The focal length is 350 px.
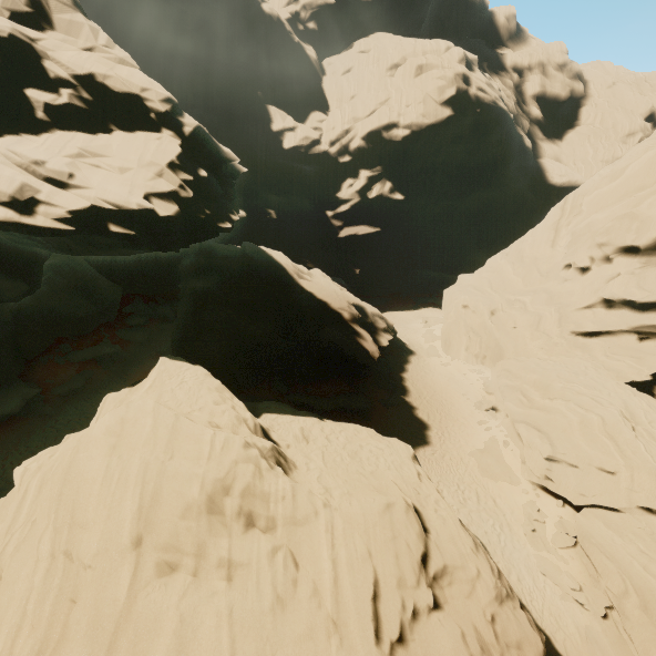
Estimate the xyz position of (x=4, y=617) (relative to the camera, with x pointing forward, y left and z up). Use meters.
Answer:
(8.25, 7.85, -7.04)

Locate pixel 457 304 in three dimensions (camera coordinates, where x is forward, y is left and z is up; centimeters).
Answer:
(3778, -1354, 246)

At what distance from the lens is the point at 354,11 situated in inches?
2477

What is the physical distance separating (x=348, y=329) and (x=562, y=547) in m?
18.8

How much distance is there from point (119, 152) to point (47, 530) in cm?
1617

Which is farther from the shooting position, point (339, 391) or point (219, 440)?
point (339, 391)

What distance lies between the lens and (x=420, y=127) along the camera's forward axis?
55.0m

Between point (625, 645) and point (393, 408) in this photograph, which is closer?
point (625, 645)

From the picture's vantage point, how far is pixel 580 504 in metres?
19.1

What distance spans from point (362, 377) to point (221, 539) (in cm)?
2158

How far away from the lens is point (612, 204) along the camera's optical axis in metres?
28.2

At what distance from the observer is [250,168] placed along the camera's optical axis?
56.2 metres

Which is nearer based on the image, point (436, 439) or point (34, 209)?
point (34, 209)

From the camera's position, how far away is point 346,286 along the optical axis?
70762mm

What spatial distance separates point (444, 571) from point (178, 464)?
28.1ft

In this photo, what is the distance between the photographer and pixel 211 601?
314 inches

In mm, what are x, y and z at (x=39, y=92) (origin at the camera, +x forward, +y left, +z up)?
(16611, 13618, 11072)

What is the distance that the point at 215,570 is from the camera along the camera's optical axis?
851cm

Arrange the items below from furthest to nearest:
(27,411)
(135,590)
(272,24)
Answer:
(272,24), (27,411), (135,590)

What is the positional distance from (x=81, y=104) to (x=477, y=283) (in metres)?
37.4

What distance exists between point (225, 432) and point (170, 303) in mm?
39211

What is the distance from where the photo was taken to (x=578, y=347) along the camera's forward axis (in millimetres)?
28660

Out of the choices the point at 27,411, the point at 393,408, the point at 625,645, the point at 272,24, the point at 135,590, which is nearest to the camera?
the point at 135,590
